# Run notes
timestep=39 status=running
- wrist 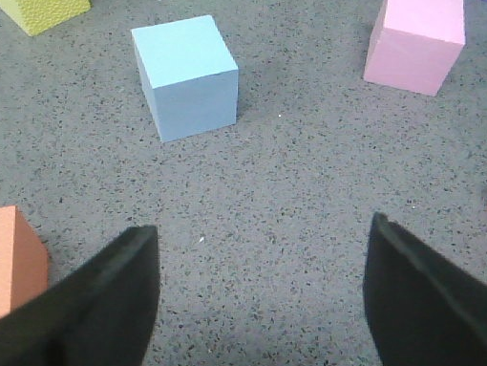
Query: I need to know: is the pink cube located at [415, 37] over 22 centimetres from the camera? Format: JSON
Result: {"estimate": true}
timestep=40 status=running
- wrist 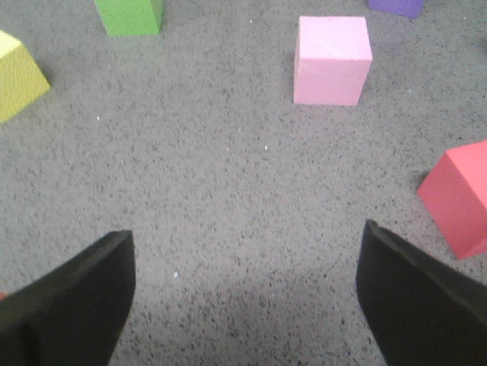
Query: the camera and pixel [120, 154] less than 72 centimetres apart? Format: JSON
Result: {"estimate": true}
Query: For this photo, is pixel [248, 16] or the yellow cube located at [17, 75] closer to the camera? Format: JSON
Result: {"estimate": "yellow cube located at [17, 75]"}
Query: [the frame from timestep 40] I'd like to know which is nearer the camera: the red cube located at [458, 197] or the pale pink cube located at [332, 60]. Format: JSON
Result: {"estimate": "red cube"}
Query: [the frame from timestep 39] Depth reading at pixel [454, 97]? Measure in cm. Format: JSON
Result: {"estimate_cm": 39.2}
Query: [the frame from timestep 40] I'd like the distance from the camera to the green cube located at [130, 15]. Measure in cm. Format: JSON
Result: {"estimate_cm": 42.0}
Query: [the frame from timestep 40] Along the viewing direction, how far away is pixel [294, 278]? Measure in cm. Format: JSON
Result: {"estimate_cm": 27.8}
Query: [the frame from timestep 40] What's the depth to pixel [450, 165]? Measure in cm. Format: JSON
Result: {"estimate_cm": 26.5}
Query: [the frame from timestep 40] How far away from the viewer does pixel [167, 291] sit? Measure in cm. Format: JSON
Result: {"estimate_cm": 27.5}
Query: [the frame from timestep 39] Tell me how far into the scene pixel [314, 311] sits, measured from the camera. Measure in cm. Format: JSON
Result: {"estimate_cm": 29.3}
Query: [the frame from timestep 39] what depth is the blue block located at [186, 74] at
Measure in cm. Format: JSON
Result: {"estimate_cm": 30.9}
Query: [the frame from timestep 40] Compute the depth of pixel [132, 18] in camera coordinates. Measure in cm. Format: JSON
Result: {"estimate_cm": 42.2}
